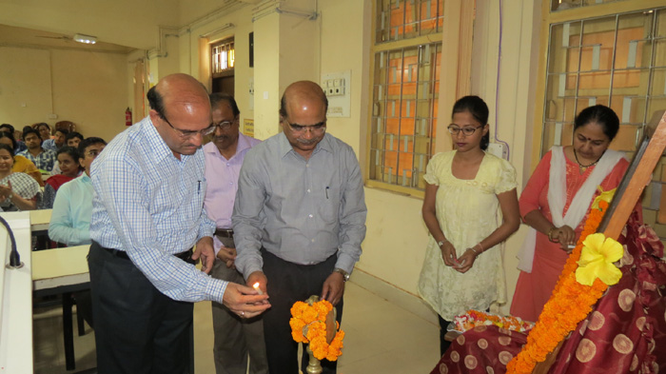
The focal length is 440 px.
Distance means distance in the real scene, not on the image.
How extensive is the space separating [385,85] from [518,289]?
2547 mm

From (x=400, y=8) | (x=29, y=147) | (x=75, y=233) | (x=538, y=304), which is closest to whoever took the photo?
(x=538, y=304)

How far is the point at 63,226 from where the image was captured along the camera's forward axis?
9.98ft

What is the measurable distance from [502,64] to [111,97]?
43.1ft

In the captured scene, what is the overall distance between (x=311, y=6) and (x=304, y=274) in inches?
158

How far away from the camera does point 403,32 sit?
427cm

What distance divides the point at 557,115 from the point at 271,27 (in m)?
3.44

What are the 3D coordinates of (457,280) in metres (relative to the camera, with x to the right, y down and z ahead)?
(0.70, 0.52, 2.46)

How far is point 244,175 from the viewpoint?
2.04m

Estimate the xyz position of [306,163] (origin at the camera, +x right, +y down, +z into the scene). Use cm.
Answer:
(-12, -11, 205)

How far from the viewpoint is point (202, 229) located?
2.25m

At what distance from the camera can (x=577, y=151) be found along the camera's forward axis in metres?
2.45

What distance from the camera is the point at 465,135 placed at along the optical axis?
7.87 ft

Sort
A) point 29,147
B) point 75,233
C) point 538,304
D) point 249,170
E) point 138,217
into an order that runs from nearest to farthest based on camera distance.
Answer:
point 138,217
point 249,170
point 538,304
point 75,233
point 29,147

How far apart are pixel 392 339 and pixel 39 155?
5769 millimetres

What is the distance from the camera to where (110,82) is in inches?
526

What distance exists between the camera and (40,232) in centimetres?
352

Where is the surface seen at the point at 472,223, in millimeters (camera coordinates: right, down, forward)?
(769, 199, 2422)

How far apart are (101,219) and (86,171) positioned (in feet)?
5.53

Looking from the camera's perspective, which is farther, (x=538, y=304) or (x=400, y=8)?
(x=400, y=8)

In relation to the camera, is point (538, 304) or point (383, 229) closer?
point (538, 304)

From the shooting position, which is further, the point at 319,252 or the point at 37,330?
the point at 37,330

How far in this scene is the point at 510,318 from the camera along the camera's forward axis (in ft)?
7.04
